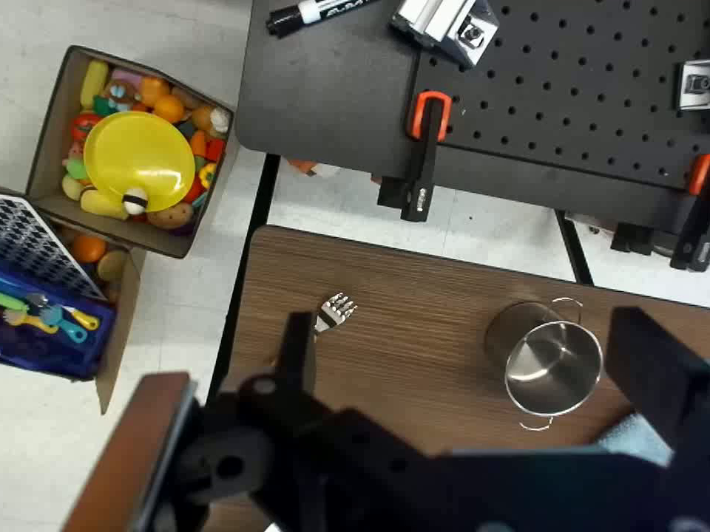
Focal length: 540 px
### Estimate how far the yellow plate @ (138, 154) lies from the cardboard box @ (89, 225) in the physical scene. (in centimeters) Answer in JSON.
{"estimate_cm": 16.3}

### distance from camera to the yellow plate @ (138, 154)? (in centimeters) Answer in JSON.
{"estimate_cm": 106.2}

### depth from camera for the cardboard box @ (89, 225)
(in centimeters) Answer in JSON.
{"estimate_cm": 104.3}

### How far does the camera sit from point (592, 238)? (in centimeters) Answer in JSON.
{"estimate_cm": 135.1}

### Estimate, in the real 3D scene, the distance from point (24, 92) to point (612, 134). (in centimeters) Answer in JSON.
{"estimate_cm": 121.9}

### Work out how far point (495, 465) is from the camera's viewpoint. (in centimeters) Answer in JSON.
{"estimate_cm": 9.1}

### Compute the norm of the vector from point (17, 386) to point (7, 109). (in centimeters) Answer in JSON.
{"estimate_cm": 67.9}

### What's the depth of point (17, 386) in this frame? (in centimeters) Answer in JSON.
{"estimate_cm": 139.8}

